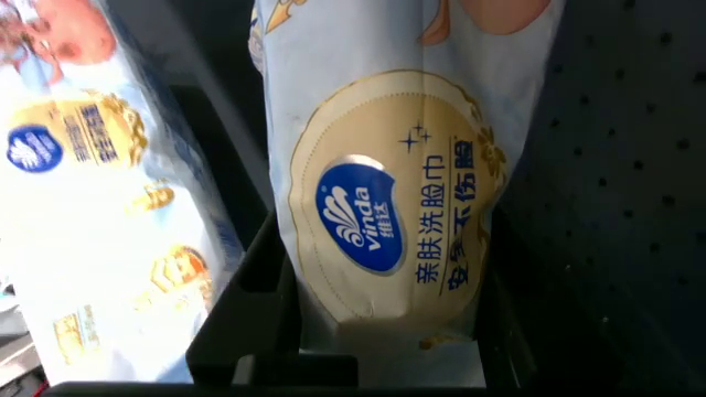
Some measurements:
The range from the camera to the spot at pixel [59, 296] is 14cm.
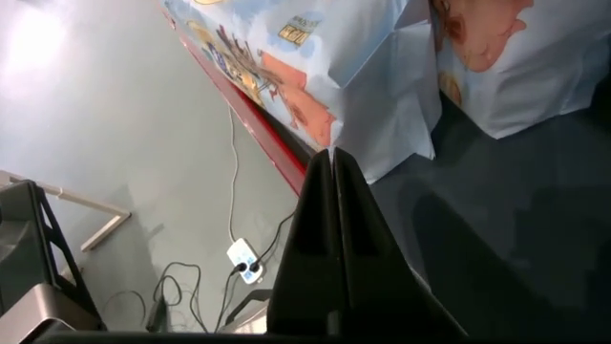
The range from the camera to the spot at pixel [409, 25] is 12cm.
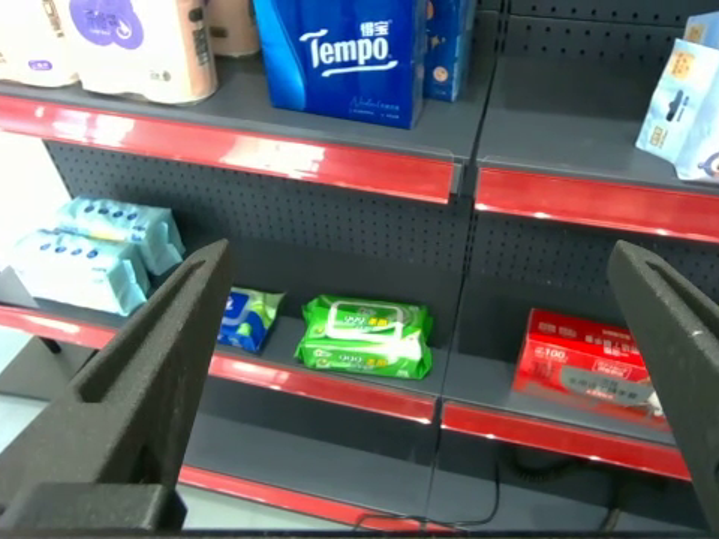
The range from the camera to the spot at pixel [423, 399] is 71cm.
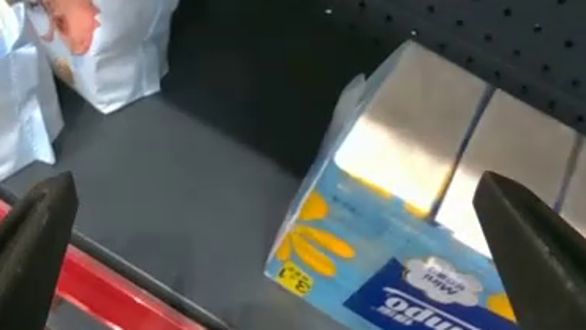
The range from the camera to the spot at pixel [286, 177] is 39cm.
